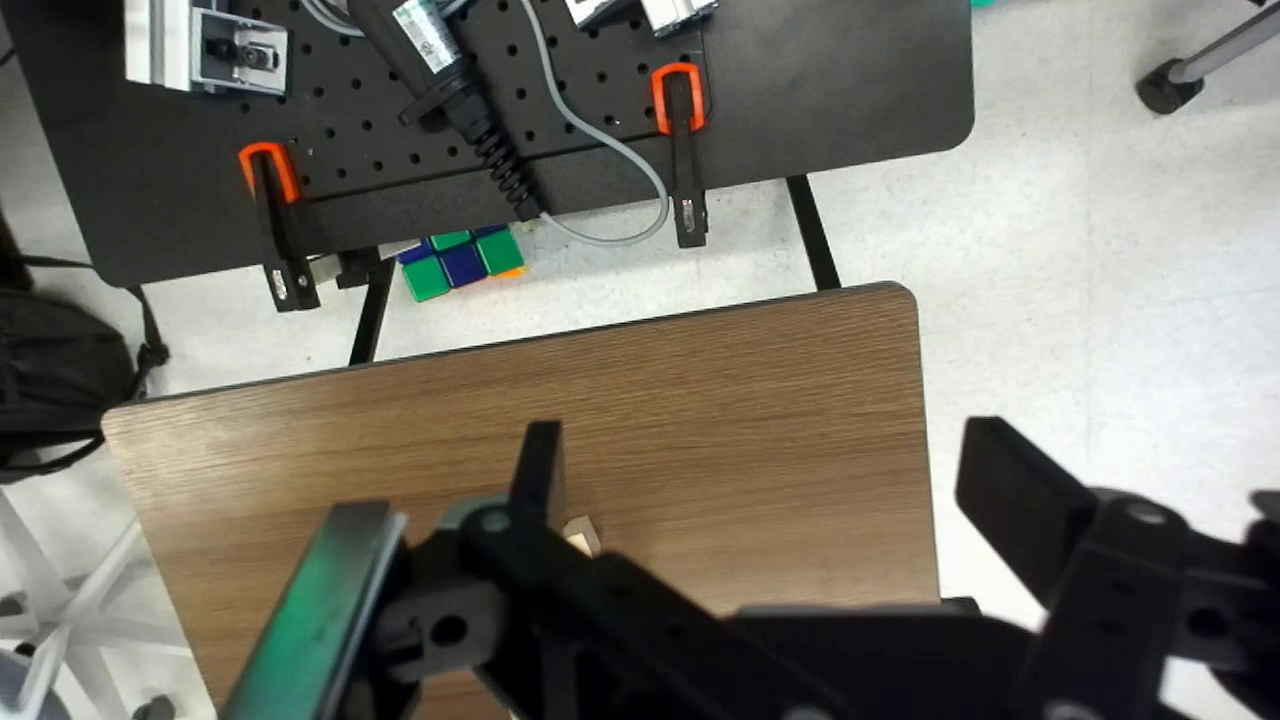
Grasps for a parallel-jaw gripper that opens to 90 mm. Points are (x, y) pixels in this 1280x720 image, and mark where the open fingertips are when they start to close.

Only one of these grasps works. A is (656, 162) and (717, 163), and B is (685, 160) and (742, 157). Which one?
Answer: A

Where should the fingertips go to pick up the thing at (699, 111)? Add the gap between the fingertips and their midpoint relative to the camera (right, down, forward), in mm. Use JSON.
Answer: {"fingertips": [[657, 156], [715, 151]], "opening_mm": 36, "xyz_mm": [29, -132, 464]}

